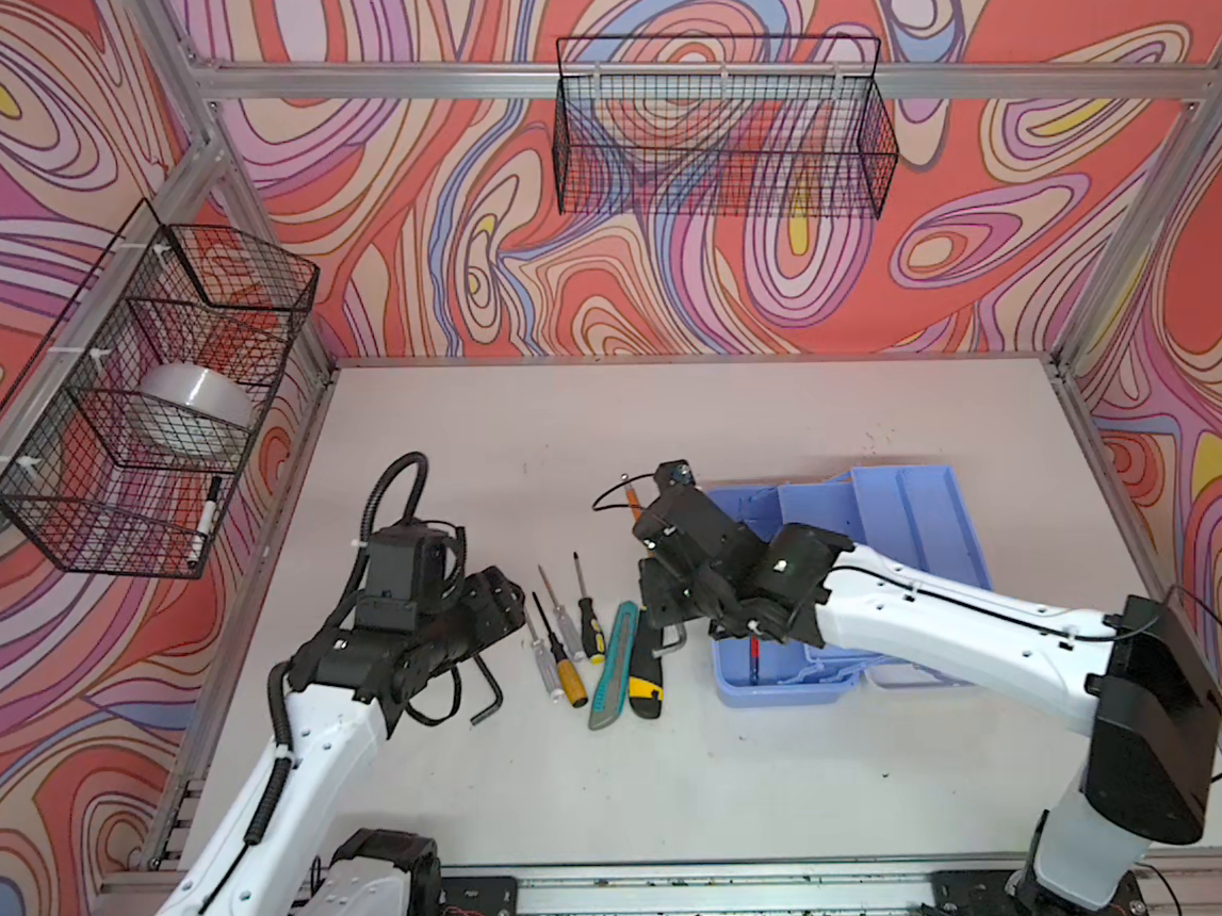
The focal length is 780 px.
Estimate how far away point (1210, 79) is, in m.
0.92
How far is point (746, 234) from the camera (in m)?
1.12
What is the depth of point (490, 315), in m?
1.22
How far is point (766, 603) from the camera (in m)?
0.57
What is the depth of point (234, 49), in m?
0.91
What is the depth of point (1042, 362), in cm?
127.3
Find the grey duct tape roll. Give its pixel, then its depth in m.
(208, 390), 0.752 m
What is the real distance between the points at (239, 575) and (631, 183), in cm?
73.5
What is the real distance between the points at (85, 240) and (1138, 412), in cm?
129.6
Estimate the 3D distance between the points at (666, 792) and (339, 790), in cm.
41.4
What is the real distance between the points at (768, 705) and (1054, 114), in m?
0.81
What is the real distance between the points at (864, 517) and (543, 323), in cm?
60.0
